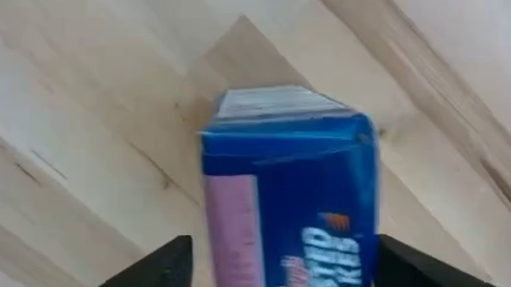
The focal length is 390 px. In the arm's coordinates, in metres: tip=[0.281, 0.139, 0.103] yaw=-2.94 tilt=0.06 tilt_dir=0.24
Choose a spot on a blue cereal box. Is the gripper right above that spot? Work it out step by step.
Blue cereal box: at (289, 147)
Where the gripper would land: (291, 255)
Offset right in the picture ≈ -0.002 m
Offset up in the picture ≈ 0.033 m
Picture right, in the arm's axes = (cos(yaw), sin(yaw)) = (cos(-2.94), sin(-2.94)) = (-0.980, -0.200)
Picture up, in the arm's axes = (-sin(yaw), cos(yaw)) = (0.200, -0.980)
Move = offset right × picture right + offset up × picture up = -0.002 × (-0.980, -0.200) + 0.033 × (0.200, -0.980) = (0.009, -0.032) m
Target = tip + move = (0.281, 0.139) + (0.009, -0.032) = (0.290, 0.107) m
Distance to move = √(0.009² + (-0.032)²) = 0.033 m
Lined up (within 0.02 m)? 0.033 ≥ 0.02, so no
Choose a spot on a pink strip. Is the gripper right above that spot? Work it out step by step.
Pink strip: at (231, 190)
Where the gripper would land: (291, 255)
Offset right in the picture ≈ -0.016 m
Offset up in the picture ≈ 0.023 m
Picture right, in the arm's axes = (cos(yaw), sin(yaw)) = (cos(-2.94), sin(-2.94)) = (-0.980, -0.200)
Picture up, in the arm's axes = (-sin(yaw), cos(yaw)) = (0.200, -0.980)
Move = offset right × picture right + offset up × picture up = -0.016 × (-0.980, -0.200) + 0.023 × (0.200, -0.980) = (0.020, -0.019) m
Target = tip + move = (0.281, 0.139) + (0.020, -0.019) = (0.301, 0.120) m
Distance to move = √(0.020² + (-0.019)²) = 0.028 m
Lined up (within 0.02 m)? 0.028 ≥ 0.02, so no
